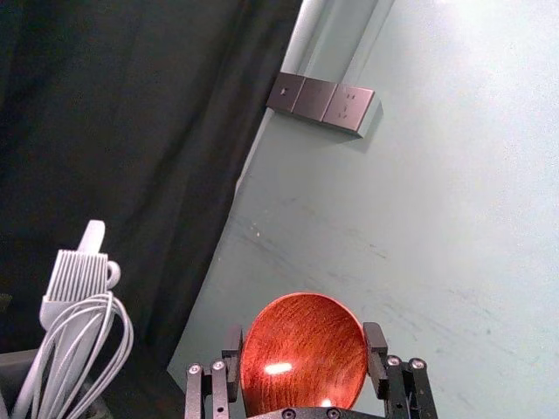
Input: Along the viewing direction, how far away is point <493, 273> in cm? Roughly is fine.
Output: 55 cm
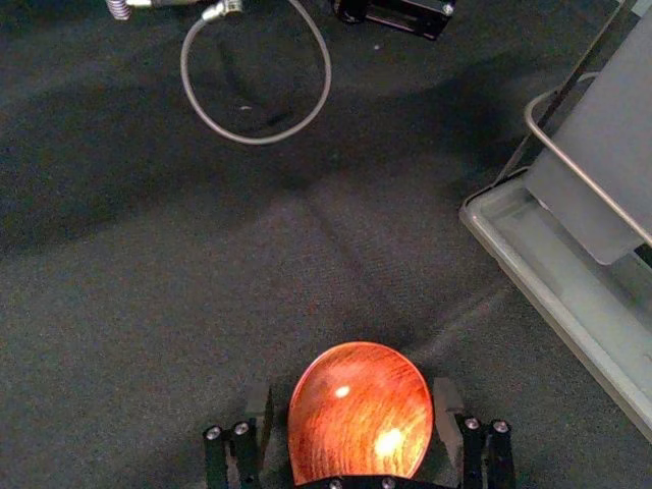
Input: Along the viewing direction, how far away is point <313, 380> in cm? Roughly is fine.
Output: 18 cm
